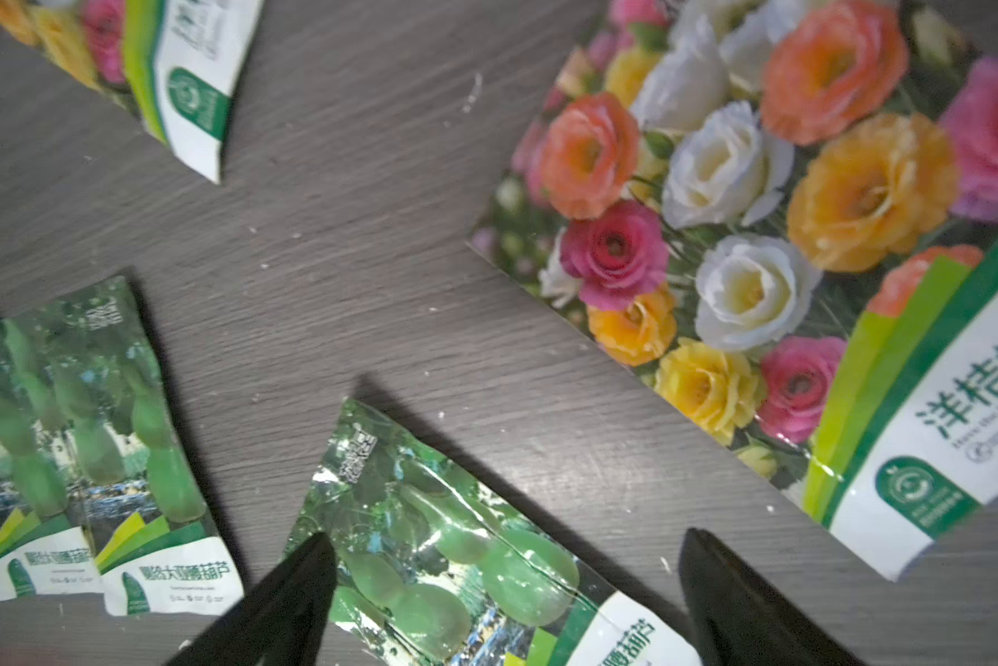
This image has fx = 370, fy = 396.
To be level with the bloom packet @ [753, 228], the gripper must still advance 50 mm.
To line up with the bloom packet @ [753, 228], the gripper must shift right.
